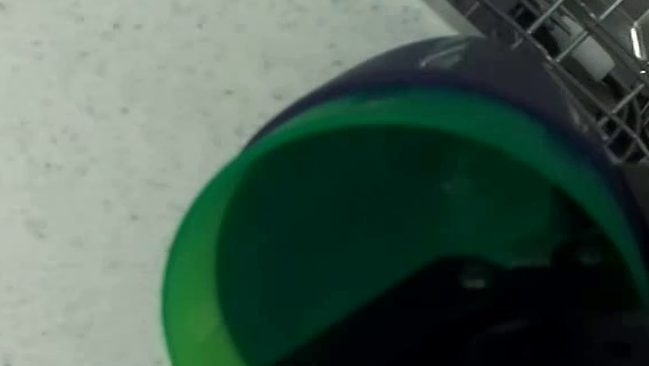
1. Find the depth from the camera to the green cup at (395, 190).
20.1 cm
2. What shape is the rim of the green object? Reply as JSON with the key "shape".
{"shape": "round"}
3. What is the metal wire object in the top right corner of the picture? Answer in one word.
Rack
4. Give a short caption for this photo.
Close-up of green and dark cups on a speckled counter
